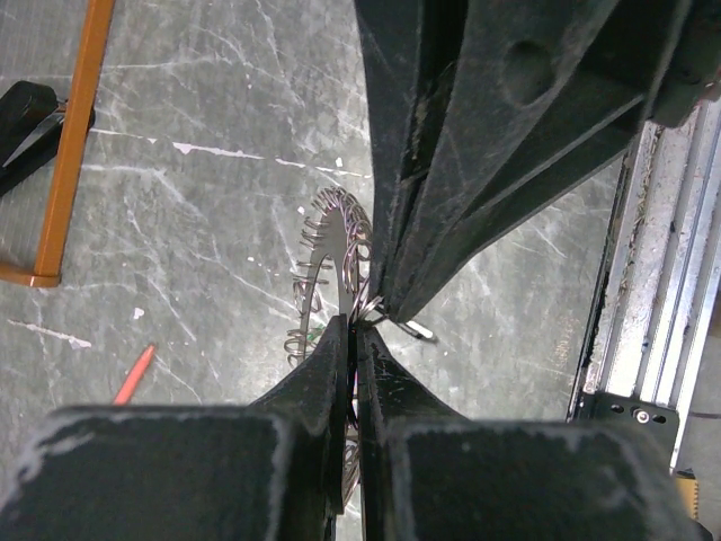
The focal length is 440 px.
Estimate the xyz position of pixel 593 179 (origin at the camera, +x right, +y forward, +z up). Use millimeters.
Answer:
(211, 396, 85)

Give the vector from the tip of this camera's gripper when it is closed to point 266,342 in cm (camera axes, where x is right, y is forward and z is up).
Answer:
(-9.4, 28.9, -4.9)

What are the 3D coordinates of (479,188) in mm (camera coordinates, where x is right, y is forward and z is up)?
(23, 84, 16)

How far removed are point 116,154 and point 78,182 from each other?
52mm

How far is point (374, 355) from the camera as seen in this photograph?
0.124 m

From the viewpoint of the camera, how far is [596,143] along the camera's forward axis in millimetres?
111

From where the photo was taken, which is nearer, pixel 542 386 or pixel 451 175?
pixel 451 175

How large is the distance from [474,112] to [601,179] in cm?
38.2

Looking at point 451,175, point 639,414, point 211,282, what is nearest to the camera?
point 451,175

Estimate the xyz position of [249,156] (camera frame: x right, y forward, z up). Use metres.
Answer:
(-0.110, 0.442, 0.118)

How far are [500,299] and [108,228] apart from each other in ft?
1.333

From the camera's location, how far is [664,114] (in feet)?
0.340

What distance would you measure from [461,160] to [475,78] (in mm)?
15

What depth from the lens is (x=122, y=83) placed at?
0.462 metres

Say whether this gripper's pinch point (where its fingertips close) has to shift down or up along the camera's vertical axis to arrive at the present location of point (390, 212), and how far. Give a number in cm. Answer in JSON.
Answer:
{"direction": "up", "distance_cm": 3.3}

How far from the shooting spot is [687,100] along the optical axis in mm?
95

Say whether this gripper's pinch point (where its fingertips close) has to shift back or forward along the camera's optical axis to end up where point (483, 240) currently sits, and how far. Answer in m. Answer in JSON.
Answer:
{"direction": "back", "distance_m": 0.028}

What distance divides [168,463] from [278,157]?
0.430 meters

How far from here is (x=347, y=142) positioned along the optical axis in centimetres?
42.7

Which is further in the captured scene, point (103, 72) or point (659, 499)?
point (103, 72)

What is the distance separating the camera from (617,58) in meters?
0.087

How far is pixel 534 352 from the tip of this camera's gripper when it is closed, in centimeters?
30.4

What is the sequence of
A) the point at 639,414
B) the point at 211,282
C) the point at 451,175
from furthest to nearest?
1. the point at 211,282
2. the point at 639,414
3. the point at 451,175

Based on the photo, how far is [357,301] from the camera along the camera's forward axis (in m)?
0.146

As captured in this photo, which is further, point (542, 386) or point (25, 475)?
point (542, 386)

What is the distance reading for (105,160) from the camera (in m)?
0.465
